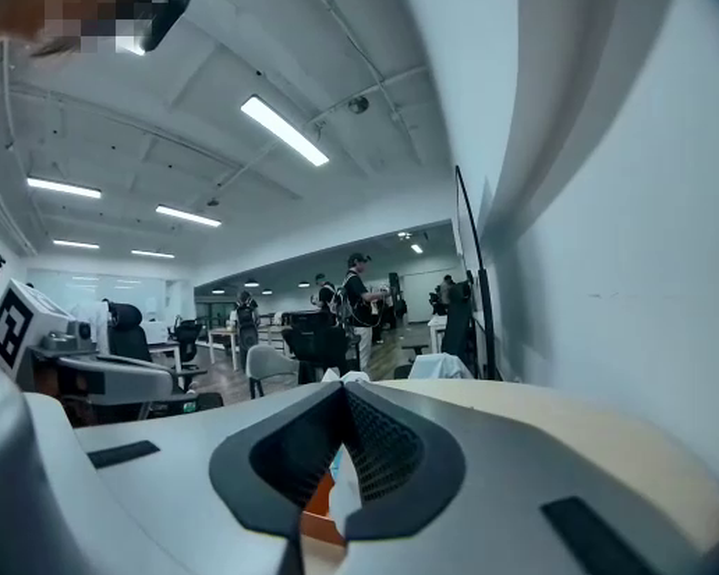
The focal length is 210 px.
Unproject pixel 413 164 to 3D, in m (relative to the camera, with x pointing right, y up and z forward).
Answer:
(0.877, 1.945, 3.017)

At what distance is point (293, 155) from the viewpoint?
2771mm

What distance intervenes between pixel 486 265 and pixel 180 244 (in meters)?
7.135

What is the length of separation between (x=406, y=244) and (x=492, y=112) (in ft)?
14.838

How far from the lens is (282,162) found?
9.462ft

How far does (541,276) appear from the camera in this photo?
0.841 meters

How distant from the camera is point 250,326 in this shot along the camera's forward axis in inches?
120.84

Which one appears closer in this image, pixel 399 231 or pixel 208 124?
pixel 208 124

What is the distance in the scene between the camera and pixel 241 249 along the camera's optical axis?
15.204 ft

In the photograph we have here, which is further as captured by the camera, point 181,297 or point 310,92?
point 181,297

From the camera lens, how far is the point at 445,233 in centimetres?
462.1

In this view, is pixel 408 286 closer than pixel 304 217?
No

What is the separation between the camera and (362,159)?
2.813 m

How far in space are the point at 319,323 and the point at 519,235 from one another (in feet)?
4.644

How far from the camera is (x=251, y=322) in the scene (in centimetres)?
309.4

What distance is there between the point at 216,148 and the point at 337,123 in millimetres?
1786

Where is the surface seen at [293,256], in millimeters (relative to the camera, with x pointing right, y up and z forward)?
(-1296, 597, 3969)
